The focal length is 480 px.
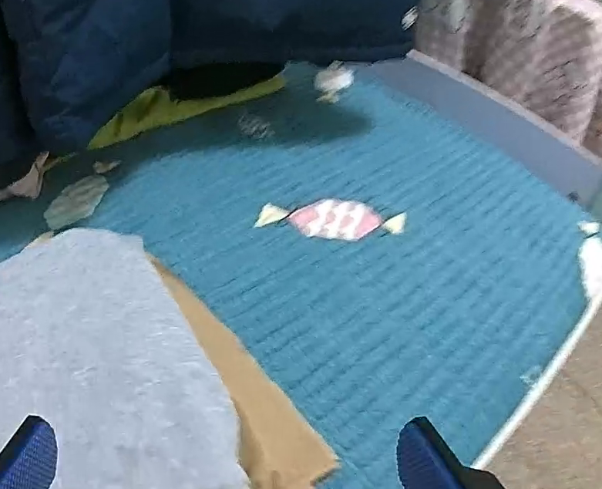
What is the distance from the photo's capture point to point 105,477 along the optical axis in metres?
0.214

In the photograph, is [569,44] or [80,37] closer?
[80,37]

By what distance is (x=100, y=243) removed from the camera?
0.310 metres

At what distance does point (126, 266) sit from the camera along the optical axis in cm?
29.9

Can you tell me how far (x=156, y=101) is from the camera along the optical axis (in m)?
0.663

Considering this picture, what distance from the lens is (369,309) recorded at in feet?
1.520

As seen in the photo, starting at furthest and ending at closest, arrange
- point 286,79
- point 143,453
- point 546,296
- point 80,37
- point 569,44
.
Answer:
point 286,79
point 569,44
point 546,296
point 80,37
point 143,453

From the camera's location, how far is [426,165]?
68.1cm

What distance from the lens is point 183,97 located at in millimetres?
665

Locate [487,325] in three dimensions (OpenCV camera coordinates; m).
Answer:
(0.196, 0.078, 0.465)

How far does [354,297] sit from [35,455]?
39.9 cm

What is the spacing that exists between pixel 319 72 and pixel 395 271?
54.7 cm

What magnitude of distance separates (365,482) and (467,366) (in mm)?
156

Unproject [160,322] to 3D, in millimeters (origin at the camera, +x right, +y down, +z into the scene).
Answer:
(-83, 46, 274)

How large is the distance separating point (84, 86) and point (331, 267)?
305 millimetres

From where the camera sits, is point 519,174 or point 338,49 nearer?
point 338,49

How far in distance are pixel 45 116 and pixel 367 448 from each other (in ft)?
1.303

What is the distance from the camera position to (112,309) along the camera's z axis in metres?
0.277

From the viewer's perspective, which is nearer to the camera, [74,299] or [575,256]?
[74,299]

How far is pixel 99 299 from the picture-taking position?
0.920 feet

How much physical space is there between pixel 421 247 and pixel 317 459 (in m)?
0.320

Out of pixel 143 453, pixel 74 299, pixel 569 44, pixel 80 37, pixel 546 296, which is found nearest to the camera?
pixel 143 453

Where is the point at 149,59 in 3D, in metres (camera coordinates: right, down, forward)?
(-0.153, -0.201, 0.465)
